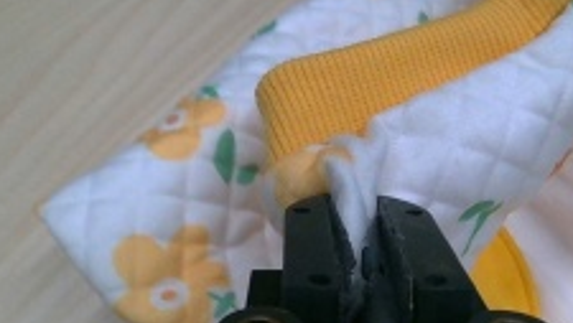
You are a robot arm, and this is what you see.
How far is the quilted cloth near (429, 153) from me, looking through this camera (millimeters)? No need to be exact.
97mm
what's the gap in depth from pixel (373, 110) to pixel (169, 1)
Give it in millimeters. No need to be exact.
131mm
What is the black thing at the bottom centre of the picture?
It is a gripper with two black jaws.
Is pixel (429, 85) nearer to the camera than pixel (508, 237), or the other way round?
Pixel (429, 85)
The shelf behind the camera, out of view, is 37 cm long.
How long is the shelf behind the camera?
The shelf is 37 cm long.
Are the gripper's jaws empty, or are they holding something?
They are holding a pinched-up bit of the flowered fabric.
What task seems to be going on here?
Gripping or handling fabric
